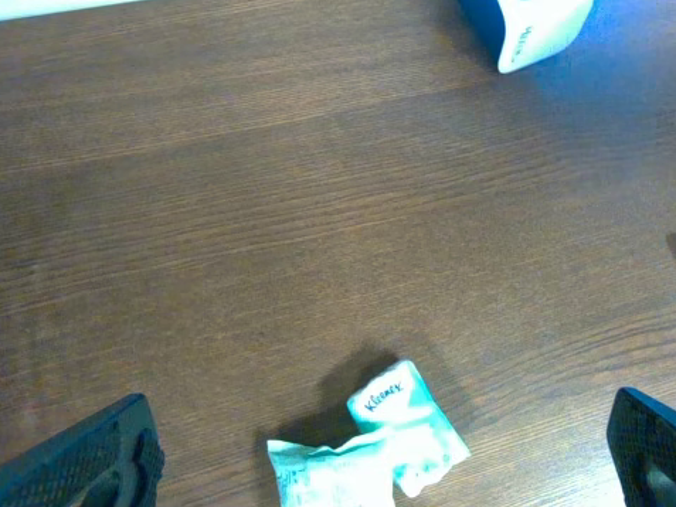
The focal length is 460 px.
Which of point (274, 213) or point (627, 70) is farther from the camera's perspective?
point (627, 70)

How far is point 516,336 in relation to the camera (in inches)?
13.46

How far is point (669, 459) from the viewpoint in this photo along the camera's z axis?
0.070 meters

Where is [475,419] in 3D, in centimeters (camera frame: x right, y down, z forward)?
(10.0, 12.2, 32.6)

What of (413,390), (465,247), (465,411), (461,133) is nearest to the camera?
(413,390)

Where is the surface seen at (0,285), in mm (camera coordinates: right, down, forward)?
(-245, 23, 360)

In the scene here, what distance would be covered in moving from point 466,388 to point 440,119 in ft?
0.740

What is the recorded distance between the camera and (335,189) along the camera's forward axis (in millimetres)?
378

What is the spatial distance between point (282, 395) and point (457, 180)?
21.9cm

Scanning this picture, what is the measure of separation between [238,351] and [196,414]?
0.165 ft

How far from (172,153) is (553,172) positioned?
319 millimetres

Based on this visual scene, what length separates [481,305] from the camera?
349 mm

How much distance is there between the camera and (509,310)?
0.348 metres

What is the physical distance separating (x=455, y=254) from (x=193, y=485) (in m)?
0.250

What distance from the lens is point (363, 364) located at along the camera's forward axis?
1.112ft

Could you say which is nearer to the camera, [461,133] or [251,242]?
[251,242]

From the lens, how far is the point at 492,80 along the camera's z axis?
40.5 centimetres

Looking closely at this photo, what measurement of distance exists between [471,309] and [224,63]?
297mm

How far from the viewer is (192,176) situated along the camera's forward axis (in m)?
0.382

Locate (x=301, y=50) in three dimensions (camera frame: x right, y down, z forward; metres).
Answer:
(-0.032, -0.181, 0.414)

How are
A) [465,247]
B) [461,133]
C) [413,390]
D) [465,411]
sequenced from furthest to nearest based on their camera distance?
1. [461,133]
2. [465,247]
3. [465,411]
4. [413,390]

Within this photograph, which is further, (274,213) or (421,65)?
(421,65)

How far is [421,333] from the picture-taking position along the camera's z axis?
344 mm
